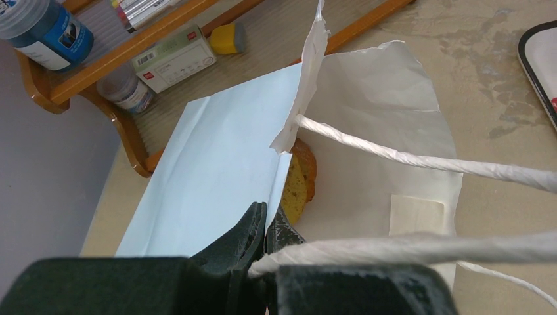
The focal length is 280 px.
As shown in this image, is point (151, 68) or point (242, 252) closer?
point (242, 252)

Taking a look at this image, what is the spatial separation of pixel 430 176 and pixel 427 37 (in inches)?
11.35

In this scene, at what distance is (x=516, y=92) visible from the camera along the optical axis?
353 millimetres

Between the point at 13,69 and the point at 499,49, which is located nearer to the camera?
the point at 13,69

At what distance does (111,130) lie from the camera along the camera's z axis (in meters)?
0.467

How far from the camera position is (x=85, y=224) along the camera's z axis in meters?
0.435

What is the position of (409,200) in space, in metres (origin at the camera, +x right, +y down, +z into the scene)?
(0.103, 0.032, 0.229)

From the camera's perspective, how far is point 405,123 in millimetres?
193

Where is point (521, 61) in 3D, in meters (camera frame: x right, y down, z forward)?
(0.299, -0.124, 0.349)

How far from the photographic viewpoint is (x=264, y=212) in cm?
12.4

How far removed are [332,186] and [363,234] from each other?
5.2 cm

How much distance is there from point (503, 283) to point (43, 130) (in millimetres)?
577

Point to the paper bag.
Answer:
(217, 170)

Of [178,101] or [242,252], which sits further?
[178,101]

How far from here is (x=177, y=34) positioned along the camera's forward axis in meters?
0.412

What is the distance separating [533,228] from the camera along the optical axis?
0.985 ft

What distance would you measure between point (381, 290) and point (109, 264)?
1.23 inches

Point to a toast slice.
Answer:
(299,184)

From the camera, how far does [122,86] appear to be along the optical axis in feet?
1.317
